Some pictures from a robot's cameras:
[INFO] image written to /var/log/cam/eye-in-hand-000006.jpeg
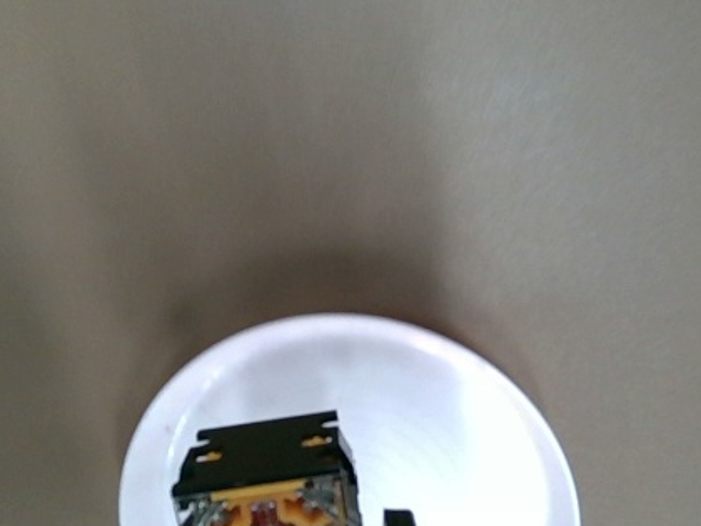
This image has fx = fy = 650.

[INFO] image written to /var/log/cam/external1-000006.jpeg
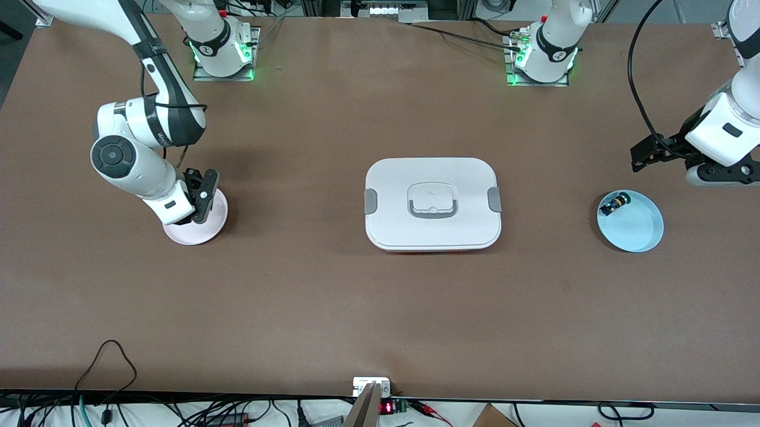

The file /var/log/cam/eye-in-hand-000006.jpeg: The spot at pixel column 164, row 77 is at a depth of 0.250 meters.
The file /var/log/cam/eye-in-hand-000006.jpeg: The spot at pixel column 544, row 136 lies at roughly 0.241 meters from the camera.
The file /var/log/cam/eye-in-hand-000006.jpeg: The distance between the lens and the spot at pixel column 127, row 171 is 0.257 meters.
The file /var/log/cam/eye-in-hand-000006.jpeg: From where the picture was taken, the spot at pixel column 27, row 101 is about 0.256 meters away.
